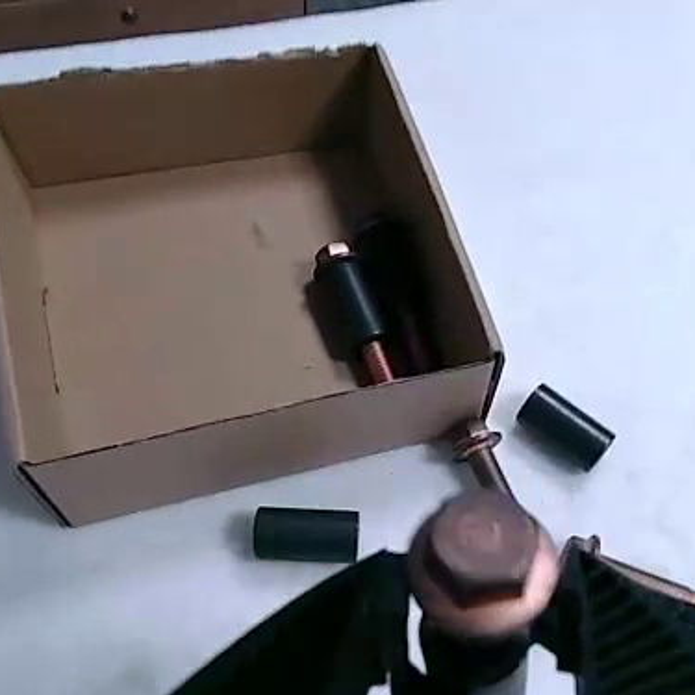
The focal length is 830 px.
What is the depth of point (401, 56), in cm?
40.7
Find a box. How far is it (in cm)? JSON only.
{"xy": [230, 464], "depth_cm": 28.1}
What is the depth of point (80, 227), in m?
0.34
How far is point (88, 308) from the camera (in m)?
0.32
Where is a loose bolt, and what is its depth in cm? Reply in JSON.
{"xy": [477, 445], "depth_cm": 30.2}
